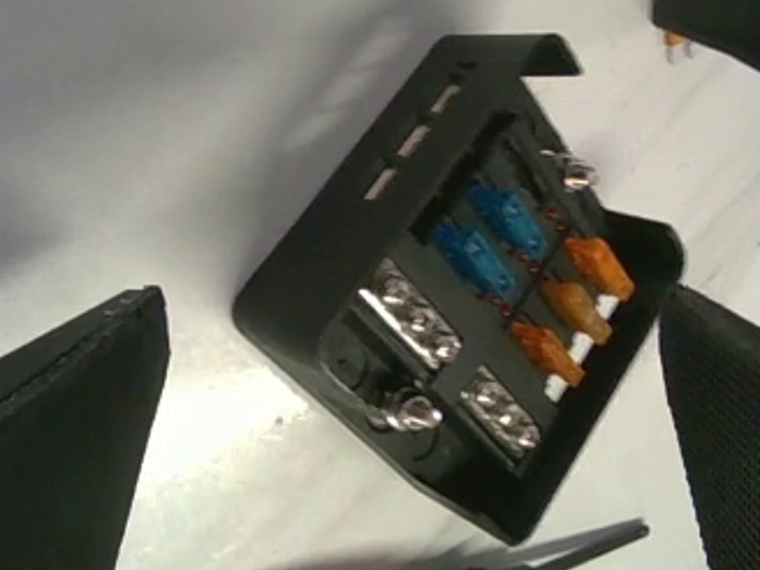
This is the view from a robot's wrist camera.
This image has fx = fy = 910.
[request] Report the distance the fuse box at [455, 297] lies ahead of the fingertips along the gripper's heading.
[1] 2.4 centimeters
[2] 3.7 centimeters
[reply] 1
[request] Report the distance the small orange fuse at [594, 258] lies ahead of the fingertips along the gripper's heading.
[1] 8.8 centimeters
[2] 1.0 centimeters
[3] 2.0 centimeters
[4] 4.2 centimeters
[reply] 4
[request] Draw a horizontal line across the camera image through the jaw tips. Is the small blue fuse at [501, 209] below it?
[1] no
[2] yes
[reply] 1
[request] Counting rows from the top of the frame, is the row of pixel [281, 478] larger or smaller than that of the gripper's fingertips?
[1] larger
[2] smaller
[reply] 1
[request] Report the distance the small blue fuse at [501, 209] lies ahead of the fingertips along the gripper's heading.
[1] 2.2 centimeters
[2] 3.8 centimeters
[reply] 2
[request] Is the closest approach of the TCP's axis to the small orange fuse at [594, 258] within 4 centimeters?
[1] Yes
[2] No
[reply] 2
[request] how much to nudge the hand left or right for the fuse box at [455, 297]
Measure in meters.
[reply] Right: 0.015 meters
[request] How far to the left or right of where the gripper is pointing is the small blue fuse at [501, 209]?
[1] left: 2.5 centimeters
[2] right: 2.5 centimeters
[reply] 2
